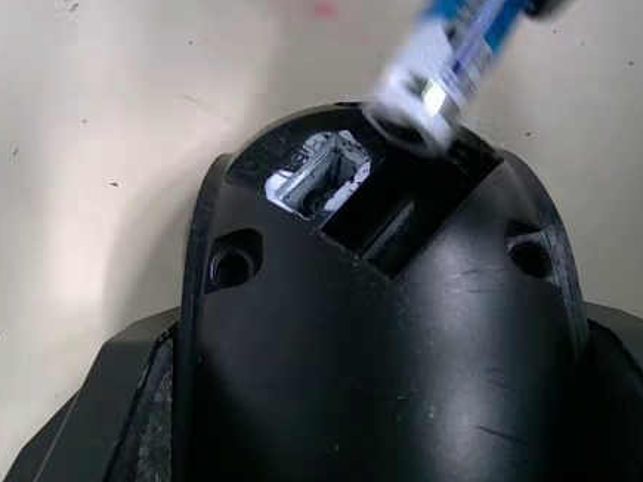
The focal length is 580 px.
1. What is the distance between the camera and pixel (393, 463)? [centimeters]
7.1
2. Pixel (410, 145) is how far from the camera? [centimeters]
8.6
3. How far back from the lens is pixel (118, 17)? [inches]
5.1
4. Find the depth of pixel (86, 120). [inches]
4.7
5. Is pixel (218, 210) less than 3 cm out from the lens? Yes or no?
no
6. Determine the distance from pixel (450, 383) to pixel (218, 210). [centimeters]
4.0
